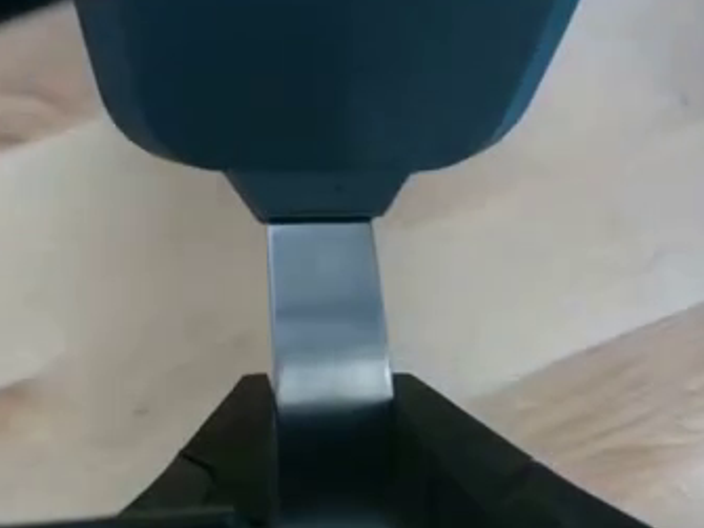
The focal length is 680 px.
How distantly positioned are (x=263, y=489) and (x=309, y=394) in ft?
0.090

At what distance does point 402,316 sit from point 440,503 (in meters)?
0.081

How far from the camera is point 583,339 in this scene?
0.557 feet

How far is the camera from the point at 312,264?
99 millimetres

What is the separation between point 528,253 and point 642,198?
0.095ft

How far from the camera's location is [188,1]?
0.078 metres

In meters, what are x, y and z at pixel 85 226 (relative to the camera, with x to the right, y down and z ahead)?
(-0.053, -0.007, 0.130)

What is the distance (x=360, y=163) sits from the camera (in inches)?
3.67

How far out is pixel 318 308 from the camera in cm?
9.8

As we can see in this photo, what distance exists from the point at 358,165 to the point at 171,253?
0.192 feet

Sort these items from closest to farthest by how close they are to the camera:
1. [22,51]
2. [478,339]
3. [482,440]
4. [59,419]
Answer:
1. [482,440]
2. [22,51]
3. [59,419]
4. [478,339]

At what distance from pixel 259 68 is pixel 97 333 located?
3.10 inches

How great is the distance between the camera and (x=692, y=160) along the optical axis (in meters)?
0.162

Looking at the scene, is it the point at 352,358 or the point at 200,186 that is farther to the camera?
the point at 200,186

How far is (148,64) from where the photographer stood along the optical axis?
81 millimetres

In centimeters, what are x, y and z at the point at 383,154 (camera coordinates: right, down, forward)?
(0.4, -1.5, 9.3)

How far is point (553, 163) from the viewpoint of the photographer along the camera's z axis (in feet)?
0.502

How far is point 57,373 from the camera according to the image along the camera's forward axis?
138 millimetres

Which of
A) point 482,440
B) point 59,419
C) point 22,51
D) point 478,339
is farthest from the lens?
point 478,339

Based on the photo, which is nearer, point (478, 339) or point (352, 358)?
point (352, 358)

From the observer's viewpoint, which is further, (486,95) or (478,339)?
(478,339)

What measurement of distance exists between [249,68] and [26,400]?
0.095m

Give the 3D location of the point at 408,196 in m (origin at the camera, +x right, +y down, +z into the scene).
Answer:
(0.012, -0.014, 0.147)
